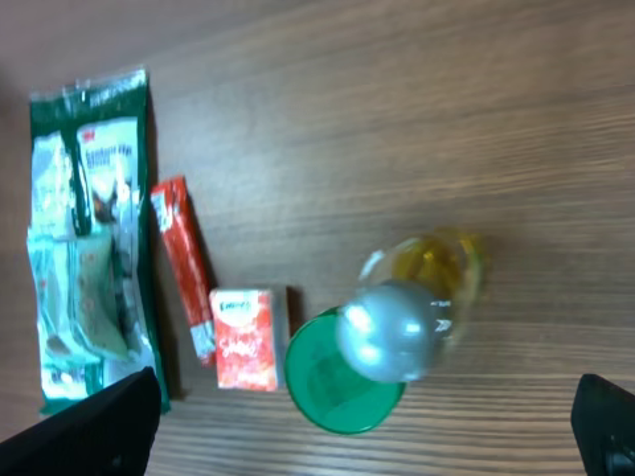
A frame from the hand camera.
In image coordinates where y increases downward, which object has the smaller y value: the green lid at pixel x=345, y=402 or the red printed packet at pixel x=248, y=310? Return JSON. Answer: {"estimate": "the red printed packet"}
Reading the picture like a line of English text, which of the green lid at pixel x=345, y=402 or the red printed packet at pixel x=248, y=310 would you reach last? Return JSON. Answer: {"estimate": "the green lid"}
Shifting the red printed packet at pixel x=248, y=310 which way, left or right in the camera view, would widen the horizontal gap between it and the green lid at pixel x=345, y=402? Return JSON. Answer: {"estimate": "left"}
